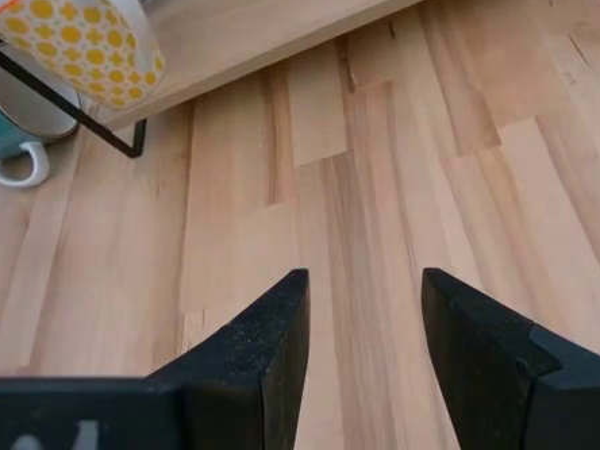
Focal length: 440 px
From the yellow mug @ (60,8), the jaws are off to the right as seen in the photo.
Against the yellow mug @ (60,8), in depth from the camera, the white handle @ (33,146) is farther.
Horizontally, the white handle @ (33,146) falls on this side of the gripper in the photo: left
